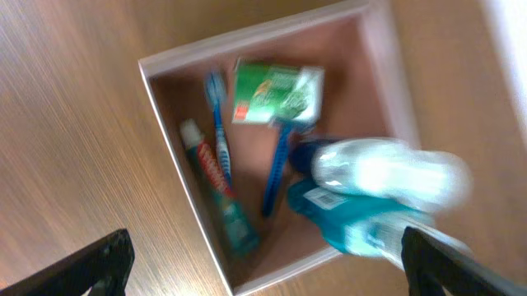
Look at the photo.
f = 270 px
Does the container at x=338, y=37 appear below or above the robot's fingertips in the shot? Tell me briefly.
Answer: The container at x=338, y=37 appears above the robot's fingertips in the shot.
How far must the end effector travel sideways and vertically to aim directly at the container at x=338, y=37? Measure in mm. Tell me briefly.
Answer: Go 78 mm right and 60 mm up.
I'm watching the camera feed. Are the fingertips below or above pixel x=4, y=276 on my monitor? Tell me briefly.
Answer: In the picture, the fingertips are above pixel x=4, y=276.
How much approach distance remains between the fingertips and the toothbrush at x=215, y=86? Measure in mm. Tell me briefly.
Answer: Looks like 189 mm.
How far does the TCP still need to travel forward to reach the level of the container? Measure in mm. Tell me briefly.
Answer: About 228 mm.
